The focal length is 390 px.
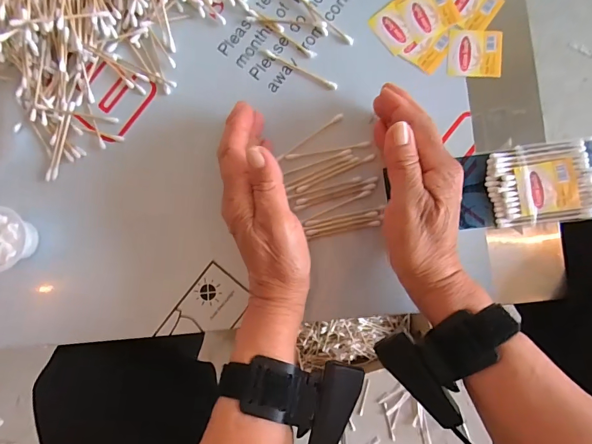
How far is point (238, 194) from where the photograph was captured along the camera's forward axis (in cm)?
26.7

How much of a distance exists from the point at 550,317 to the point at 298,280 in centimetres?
21.4

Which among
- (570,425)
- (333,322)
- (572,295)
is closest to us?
(570,425)

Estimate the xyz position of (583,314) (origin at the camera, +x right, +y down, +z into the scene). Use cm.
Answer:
(22.1, 7.1, 30.3)

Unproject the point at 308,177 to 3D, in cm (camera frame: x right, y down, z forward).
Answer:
(1.1, -3.9, 33.9)

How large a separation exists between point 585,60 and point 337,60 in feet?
2.317

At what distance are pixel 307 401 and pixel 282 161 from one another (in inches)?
7.46

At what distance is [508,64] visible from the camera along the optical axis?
1.081 ft

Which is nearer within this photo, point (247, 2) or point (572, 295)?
point (572, 295)

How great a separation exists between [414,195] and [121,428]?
36.2cm

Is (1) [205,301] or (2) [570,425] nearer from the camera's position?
(2) [570,425]

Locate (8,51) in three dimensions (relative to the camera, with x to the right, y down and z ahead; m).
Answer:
(-0.250, -0.148, 0.344)

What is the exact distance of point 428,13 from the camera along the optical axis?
336 millimetres

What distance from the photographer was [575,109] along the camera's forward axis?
0.774 metres

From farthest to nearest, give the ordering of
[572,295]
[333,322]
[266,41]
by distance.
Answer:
[333,322] → [266,41] → [572,295]

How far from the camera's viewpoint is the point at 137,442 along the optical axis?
39.9 centimetres

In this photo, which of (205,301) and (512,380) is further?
(205,301)

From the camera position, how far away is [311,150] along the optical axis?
0.341 m

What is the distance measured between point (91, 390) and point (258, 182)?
27.8 centimetres

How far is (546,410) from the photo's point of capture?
0.713 ft

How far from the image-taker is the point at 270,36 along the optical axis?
349 millimetres

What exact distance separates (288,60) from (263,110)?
0.049 metres

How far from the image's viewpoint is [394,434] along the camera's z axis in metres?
0.745
